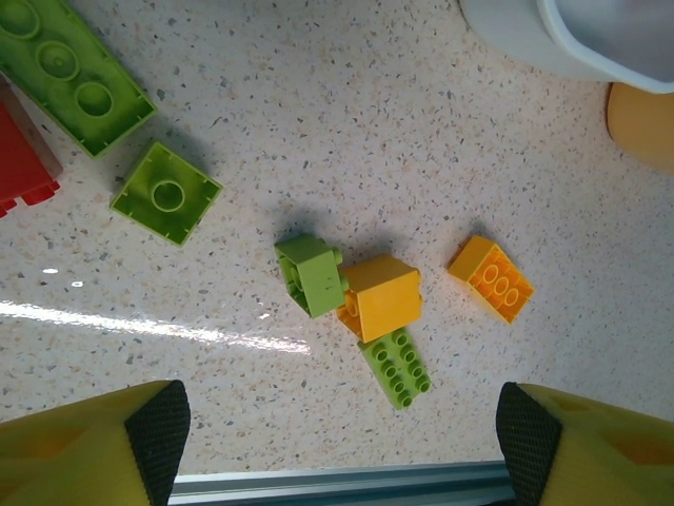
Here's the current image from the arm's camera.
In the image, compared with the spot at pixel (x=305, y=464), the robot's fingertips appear higher.
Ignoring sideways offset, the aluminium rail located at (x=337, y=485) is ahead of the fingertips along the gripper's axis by 12.0cm.
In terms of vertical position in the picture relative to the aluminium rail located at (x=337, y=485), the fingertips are further up.
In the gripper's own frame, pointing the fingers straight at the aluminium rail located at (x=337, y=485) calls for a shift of 0.3cm to the left and 21.4cm down.
